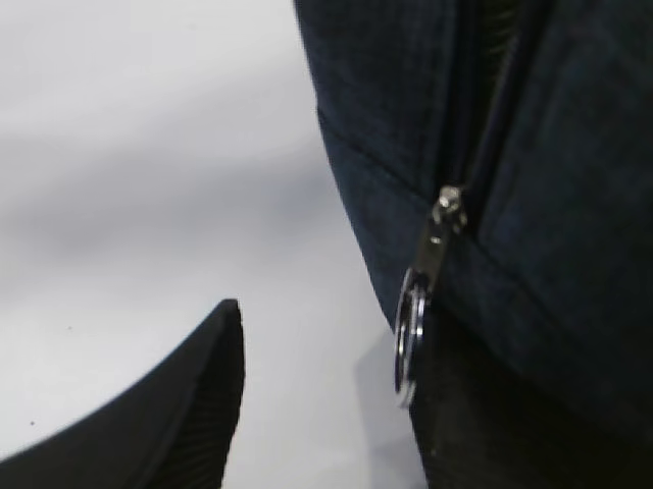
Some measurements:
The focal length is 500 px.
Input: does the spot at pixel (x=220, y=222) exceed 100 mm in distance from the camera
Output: Yep
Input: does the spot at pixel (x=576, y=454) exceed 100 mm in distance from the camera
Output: Nope
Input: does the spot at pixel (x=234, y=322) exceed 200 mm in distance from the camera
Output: Nope
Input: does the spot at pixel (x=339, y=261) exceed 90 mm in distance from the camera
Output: Yep
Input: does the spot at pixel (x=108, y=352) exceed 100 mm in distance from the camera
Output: Yep
